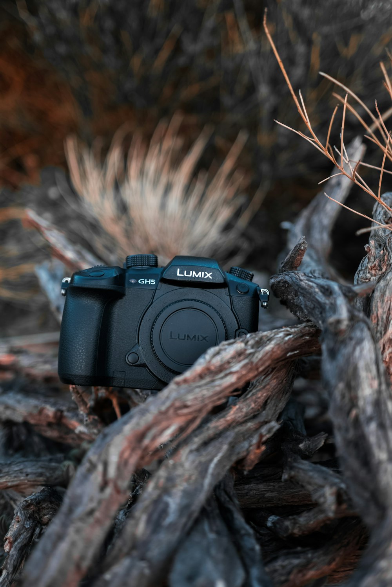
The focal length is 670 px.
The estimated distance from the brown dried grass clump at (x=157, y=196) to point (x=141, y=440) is 0.387 m.
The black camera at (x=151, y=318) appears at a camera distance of 0.445 m.
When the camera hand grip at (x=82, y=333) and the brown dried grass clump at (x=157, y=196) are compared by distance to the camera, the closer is the camera hand grip.
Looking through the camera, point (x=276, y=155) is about 0.745 m away.
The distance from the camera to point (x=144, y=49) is 0.751 m.
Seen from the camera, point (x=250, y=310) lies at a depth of 0.447 m.
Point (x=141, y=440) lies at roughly 0.348 m from the camera.
